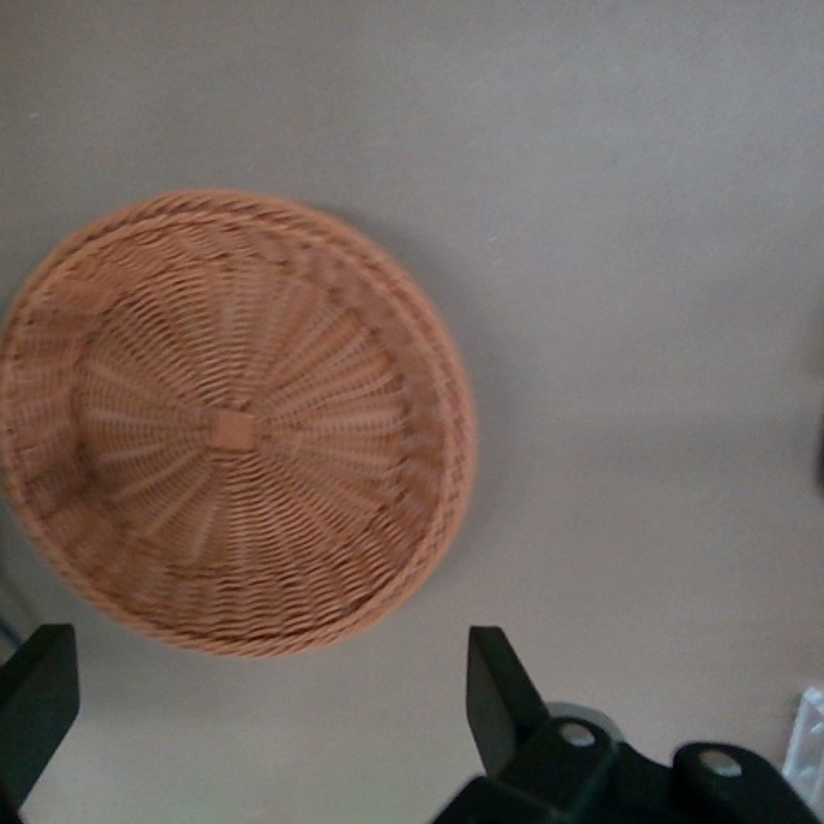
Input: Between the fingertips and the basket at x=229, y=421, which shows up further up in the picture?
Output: the basket at x=229, y=421
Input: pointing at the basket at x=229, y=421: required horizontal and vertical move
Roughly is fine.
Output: left by 5 cm / up by 1 cm
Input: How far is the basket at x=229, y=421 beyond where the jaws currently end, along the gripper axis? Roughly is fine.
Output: 28 cm
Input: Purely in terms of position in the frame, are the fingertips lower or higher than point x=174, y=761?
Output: higher
